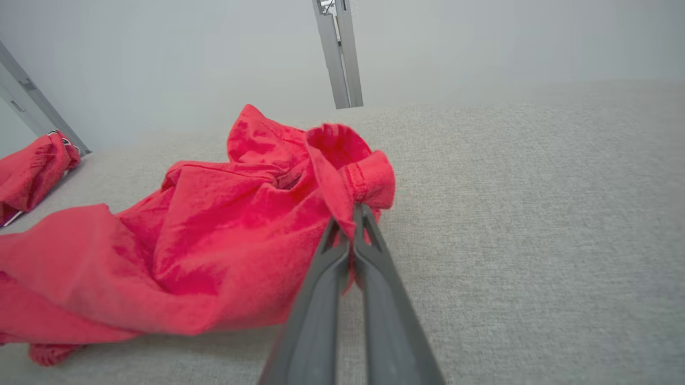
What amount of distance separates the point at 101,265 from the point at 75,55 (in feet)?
3.186

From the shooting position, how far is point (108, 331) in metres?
0.142

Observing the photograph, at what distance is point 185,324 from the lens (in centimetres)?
12.2

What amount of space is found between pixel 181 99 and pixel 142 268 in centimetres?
77.8

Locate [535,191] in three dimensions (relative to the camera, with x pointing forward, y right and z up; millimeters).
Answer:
(197, 147, 0)

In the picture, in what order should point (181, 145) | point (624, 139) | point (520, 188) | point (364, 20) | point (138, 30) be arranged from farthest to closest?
point (138, 30), point (364, 20), point (181, 145), point (624, 139), point (520, 188)

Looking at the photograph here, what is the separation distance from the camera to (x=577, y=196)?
0.187 m

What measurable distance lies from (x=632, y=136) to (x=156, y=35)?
3.022 ft

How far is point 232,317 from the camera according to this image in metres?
0.119

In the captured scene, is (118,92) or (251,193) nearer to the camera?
(251,193)

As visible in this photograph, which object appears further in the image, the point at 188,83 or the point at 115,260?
the point at 188,83

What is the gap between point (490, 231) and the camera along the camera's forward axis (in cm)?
17.8

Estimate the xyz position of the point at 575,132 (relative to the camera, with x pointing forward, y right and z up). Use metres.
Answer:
(0.244, 0.221, 0.056)

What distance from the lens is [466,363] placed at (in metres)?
0.129

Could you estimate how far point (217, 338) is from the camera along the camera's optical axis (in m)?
0.161

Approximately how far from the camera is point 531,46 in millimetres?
555

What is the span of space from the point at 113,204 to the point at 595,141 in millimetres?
498

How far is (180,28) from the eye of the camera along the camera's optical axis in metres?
0.637

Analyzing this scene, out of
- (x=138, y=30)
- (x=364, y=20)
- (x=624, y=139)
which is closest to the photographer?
(x=624, y=139)

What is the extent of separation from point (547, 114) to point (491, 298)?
23.8 centimetres

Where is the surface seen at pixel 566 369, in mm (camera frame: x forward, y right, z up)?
(118, 106, -83)

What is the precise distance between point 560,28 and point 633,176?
52.0 centimetres

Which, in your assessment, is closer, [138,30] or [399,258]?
[399,258]
